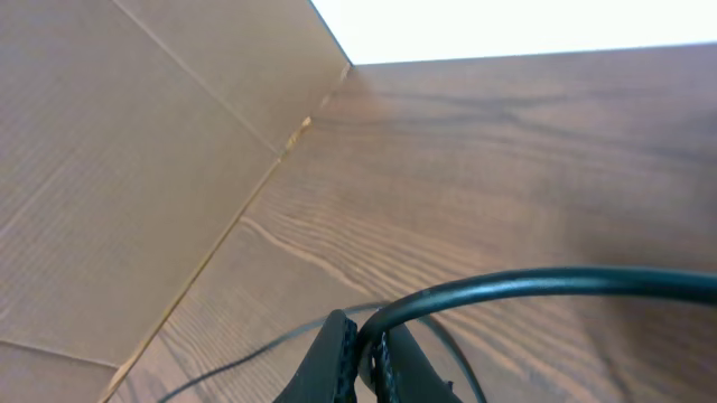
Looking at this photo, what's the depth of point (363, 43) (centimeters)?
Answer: roughly 59.9 cm
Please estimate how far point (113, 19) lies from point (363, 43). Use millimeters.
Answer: roughly 347 mm
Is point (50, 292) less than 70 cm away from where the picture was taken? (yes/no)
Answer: yes
